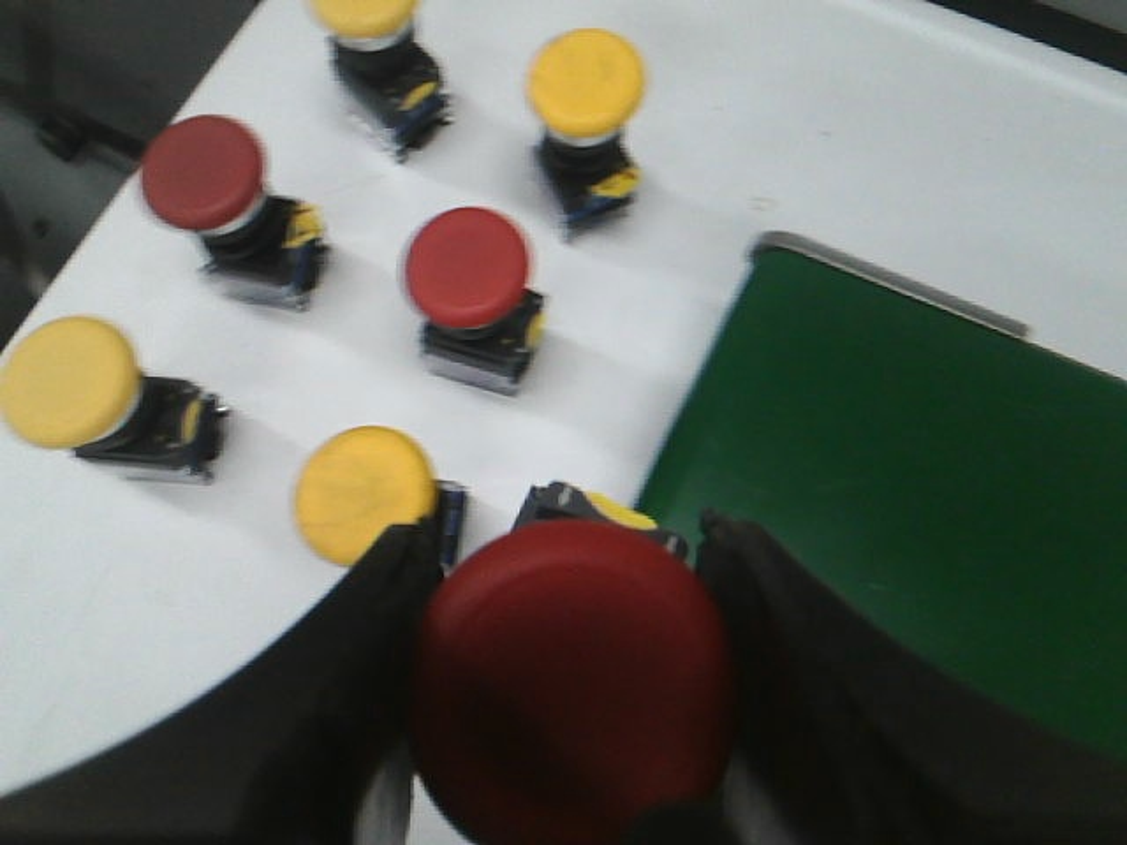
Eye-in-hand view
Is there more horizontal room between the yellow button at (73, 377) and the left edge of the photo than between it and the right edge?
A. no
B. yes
A
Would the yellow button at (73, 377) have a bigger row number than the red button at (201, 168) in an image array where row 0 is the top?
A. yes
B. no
A
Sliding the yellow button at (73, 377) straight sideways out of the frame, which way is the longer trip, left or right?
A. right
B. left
A
